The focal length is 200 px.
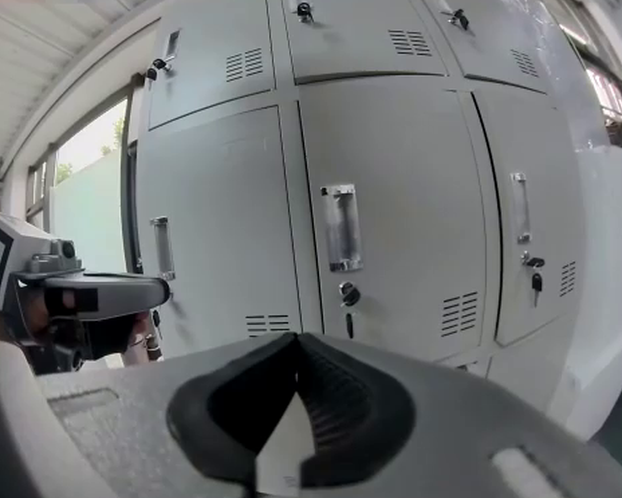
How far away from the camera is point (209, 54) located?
263 mm

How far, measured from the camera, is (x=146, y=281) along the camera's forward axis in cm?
13.9

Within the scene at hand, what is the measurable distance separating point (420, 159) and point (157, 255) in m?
0.442

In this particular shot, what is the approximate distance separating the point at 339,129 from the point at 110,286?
0.303m

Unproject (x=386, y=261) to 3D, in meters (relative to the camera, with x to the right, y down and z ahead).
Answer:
(0.098, 0.016, 0.258)

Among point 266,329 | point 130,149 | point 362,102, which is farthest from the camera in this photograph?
point 130,149

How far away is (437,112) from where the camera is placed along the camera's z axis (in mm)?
245

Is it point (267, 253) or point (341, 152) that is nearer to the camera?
point (341, 152)

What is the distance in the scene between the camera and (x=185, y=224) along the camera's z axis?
28.9 cm

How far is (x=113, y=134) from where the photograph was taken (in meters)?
1.073

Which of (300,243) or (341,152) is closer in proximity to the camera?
(341,152)

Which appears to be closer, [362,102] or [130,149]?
[362,102]

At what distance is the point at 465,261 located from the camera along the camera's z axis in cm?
26.3

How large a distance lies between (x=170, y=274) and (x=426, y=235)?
0.399 m

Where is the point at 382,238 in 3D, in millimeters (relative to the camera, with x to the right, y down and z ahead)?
(92, -13, 255)

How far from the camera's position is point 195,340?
0.308 m

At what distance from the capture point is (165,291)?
14.9 centimetres

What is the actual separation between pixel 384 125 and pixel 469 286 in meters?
0.264

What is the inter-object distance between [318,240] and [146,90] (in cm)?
47.7

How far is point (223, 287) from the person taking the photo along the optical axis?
296mm

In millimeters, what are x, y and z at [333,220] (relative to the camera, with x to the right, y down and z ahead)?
(27, -34, 248)

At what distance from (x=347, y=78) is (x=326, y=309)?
338 mm

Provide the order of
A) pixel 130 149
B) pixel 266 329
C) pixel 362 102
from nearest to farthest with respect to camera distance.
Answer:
1. pixel 362 102
2. pixel 266 329
3. pixel 130 149
